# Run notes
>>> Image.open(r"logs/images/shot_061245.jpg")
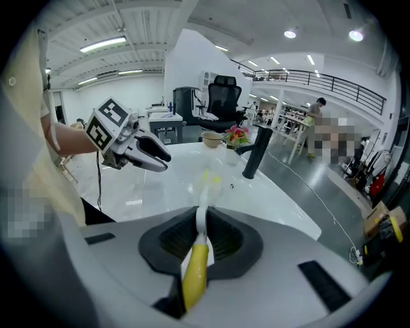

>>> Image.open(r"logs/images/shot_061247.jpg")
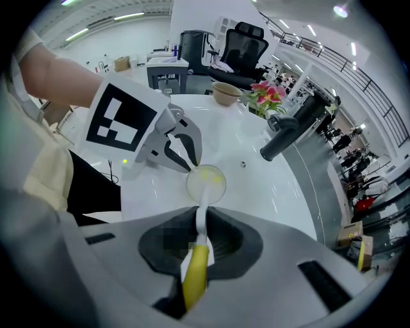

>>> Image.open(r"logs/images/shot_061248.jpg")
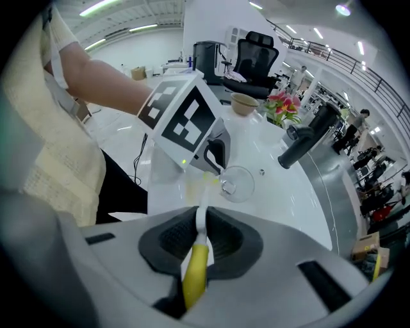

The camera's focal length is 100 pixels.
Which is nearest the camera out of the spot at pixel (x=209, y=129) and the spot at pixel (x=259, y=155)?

the spot at pixel (x=209, y=129)

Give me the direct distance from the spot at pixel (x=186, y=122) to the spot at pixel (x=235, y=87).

3.7 ft

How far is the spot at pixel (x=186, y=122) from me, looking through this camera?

0.3 ft

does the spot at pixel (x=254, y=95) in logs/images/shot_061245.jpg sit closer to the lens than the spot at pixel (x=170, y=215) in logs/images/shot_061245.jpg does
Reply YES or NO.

NO

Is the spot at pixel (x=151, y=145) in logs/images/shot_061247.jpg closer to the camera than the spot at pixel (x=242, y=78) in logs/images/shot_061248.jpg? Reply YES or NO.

YES

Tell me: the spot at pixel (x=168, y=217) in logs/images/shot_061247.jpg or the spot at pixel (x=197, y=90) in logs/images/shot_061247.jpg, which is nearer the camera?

the spot at pixel (x=168, y=217) in logs/images/shot_061247.jpg

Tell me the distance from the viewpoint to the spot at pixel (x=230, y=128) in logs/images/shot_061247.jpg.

0.9 ft

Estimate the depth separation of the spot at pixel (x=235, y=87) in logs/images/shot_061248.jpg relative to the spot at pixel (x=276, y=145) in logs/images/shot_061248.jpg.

1.9 ft

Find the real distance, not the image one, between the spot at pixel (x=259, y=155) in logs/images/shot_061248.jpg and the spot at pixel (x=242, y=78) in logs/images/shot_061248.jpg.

4.2 ft

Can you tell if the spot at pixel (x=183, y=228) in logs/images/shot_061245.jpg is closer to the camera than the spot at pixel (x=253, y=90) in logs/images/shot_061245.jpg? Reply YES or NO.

YES

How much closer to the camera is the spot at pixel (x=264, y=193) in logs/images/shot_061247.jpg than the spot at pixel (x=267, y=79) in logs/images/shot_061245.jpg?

12.5 ft

